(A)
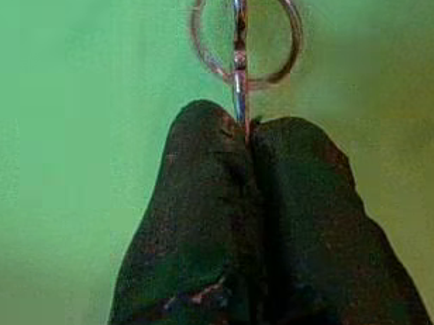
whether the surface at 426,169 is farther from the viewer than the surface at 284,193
Yes
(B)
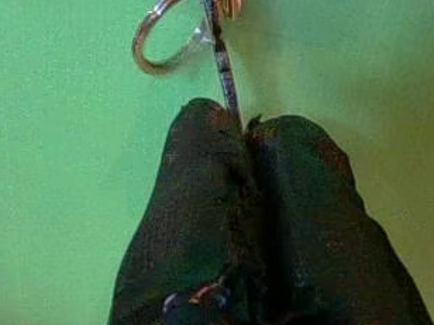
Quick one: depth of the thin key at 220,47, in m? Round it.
That's 0.11 m.
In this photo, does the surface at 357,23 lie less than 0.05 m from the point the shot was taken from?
No
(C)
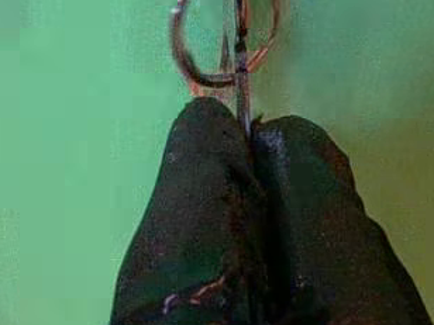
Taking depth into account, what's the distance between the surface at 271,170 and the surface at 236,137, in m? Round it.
It's about 0.01 m.
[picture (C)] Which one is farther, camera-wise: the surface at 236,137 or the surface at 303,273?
The surface at 236,137 is further.
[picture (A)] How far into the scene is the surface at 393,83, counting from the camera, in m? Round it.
The depth is 0.11 m.
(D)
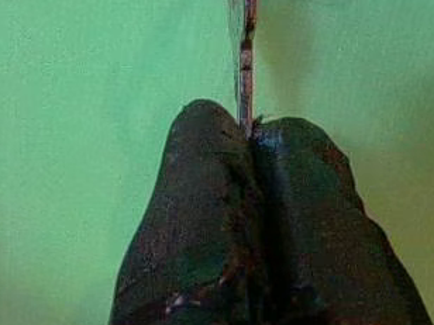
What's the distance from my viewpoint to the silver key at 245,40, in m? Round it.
About 0.11 m.
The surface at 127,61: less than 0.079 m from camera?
No
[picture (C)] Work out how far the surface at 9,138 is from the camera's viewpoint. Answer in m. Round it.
It's 0.16 m away.
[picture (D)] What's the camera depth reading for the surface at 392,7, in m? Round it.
Depth: 0.11 m.
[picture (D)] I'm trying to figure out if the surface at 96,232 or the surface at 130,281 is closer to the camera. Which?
The surface at 130,281, I think.
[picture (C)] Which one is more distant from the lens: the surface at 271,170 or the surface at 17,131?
The surface at 17,131, by depth.
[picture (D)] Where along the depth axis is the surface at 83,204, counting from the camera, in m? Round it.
That's 0.18 m.
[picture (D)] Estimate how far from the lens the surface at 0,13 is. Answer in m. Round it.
0.17 m or so.
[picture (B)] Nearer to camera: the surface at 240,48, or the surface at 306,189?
That's the surface at 306,189.
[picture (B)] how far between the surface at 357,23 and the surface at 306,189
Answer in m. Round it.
I get 0.04 m.
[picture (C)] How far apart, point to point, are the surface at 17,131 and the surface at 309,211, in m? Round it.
Around 0.11 m.
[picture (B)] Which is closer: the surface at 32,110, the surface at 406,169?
the surface at 406,169
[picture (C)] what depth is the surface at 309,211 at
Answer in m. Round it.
The camera is 0.07 m from the surface at 309,211.
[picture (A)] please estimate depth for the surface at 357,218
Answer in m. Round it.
I'd estimate 0.07 m.
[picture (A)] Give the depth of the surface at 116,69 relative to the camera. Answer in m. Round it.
Estimated at 0.14 m.
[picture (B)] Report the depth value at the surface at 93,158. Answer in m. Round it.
0.15 m.
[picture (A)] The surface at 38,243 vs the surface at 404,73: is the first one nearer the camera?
No
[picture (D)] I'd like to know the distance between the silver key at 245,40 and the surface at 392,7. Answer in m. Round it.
roughly 0.03 m
